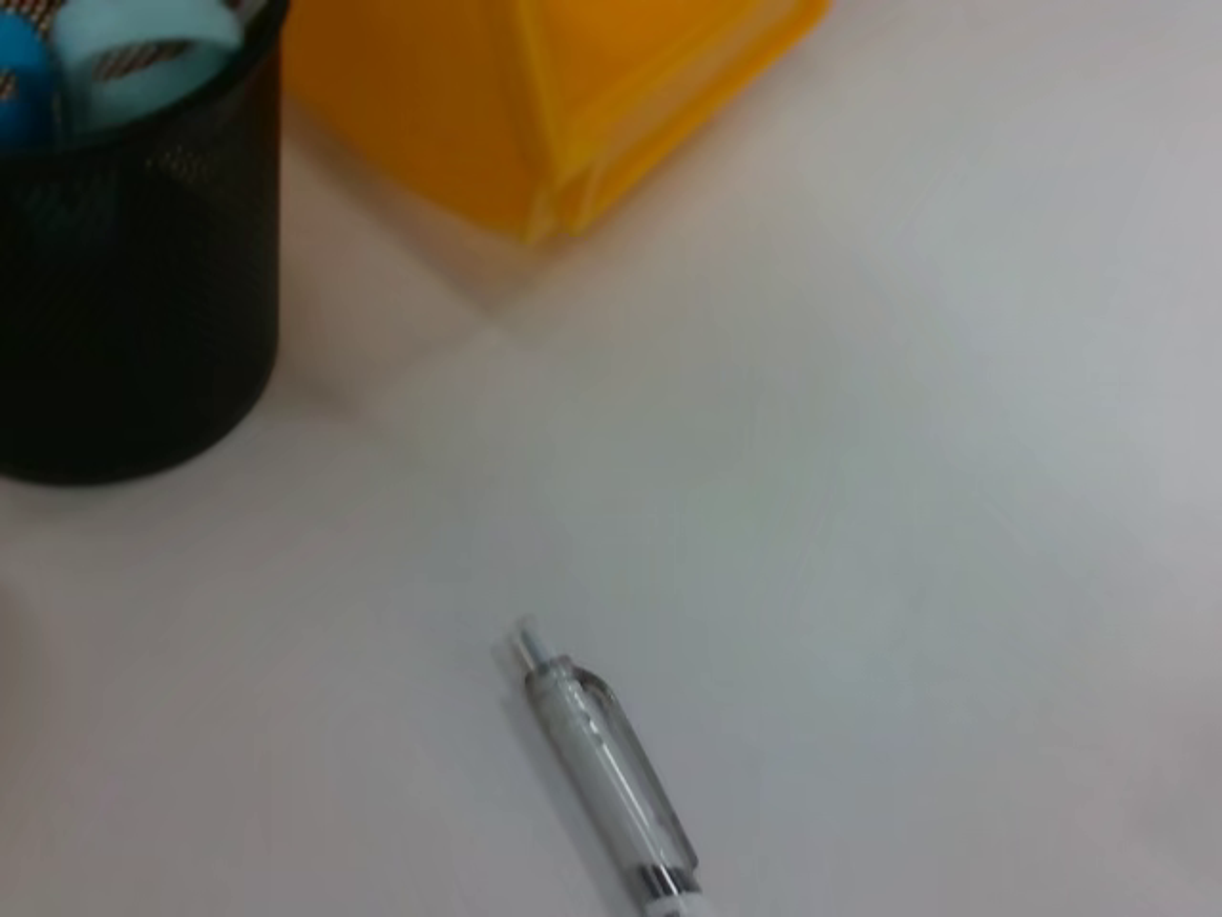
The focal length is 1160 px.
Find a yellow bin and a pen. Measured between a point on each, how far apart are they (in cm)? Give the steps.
Yellow bin: pixel (520, 113), depth ≈ 22.6 cm
Pen: pixel (596, 744), depth ≈ 23.6 cm
Offset in the image plane ≈ 12.6 cm
Depth offset = 23.6 - 22.6 = 1.0 cm
Distance = √(offset in the image plane² + depth offset²) = √(12.6² + 1.0²) = 12.6 cm
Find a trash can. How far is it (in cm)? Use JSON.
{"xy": [138, 228], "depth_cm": 17.8}
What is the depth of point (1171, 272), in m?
0.352
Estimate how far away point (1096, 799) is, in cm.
26.8
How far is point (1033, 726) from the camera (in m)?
0.272
